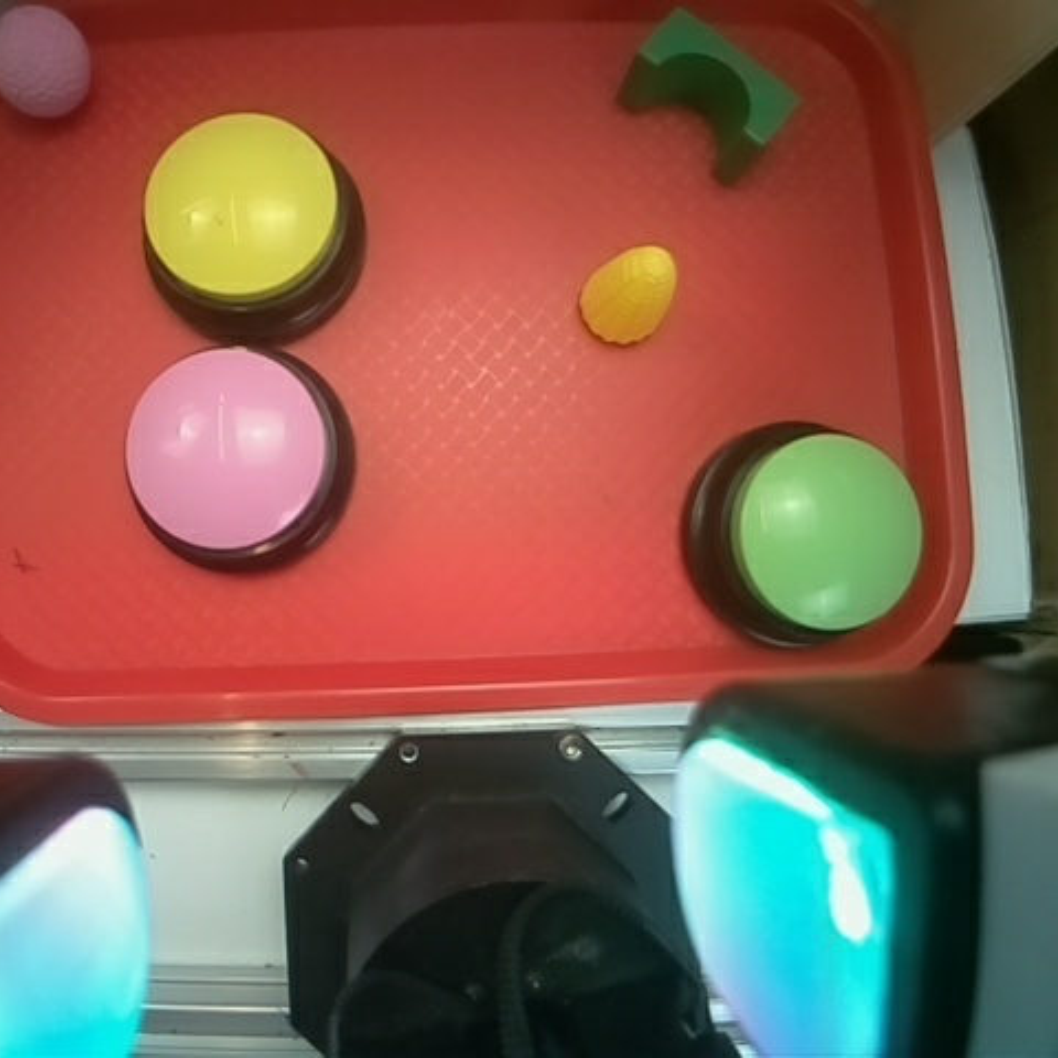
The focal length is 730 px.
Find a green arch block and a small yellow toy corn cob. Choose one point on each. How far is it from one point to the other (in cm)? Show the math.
Green arch block: at (713, 82), depth ≈ 27.7 cm
Small yellow toy corn cob: at (629, 294), depth ≈ 26.5 cm
Offset across the image ≈ 10.0 cm
Depth offset = 27.7 - 26.5 = 1.2 cm
Total distance = sqrt(offset across the image^2 + depth offset^2) = sqrt(10.0^2 + 1.2^2) = 10.1 cm
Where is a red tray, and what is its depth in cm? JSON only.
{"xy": [481, 574], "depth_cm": 28.6}
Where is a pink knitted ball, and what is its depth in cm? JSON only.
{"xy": [36, 58], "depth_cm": 26.7}
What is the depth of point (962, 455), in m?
0.275
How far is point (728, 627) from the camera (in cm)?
28.4
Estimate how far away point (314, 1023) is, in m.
0.262
